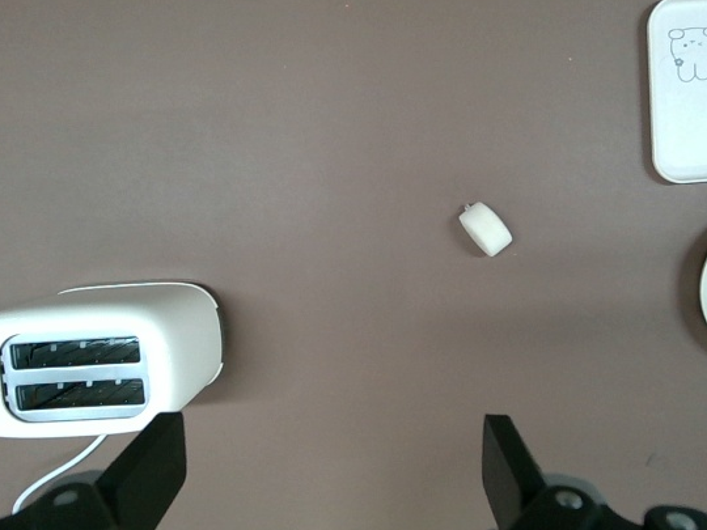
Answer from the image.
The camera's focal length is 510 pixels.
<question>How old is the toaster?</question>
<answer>Can't tell from the photo</answer>
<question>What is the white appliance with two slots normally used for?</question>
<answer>Toasting bread</answer>
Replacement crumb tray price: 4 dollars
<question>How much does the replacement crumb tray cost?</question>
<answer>4 dollars</answer>
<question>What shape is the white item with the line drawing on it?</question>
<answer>It looks rectangular with rounded corners, though part of it is out of view.</answer>
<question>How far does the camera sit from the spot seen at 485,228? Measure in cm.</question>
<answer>58.2 cm</answer>
